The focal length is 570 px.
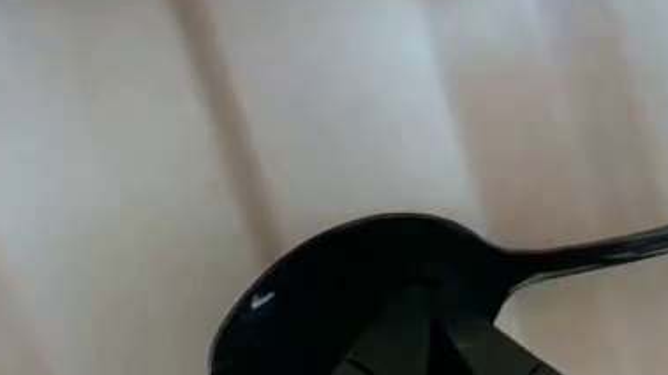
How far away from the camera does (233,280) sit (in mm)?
107

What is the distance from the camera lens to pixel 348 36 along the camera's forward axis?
105 millimetres

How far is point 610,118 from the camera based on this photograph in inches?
4.25

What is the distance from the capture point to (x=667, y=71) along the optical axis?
0.353 ft

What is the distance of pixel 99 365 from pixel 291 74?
64mm

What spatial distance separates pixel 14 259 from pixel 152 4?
0.169ft

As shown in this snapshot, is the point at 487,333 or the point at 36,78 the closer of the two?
the point at 487,333

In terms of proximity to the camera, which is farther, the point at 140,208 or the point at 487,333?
the point at 140,208

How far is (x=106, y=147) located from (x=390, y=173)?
0.051 meters

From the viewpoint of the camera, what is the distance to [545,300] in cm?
10.9

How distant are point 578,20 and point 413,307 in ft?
0.205

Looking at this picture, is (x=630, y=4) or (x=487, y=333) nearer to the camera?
(x=487, y=333)

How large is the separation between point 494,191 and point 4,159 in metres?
0.088

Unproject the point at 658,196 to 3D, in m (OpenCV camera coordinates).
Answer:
(0.064, 0.002, 0.109)

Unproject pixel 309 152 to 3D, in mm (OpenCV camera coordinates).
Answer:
(-4, -6, 106)

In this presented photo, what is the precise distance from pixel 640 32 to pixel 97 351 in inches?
4.66

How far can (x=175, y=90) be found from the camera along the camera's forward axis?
0.104 meters

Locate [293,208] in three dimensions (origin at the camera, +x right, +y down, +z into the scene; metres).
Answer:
(-0.007, 0.004, 0.107)

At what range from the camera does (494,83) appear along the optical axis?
10.7cm

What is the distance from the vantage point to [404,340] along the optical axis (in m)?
0.079

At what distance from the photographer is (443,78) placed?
106mm
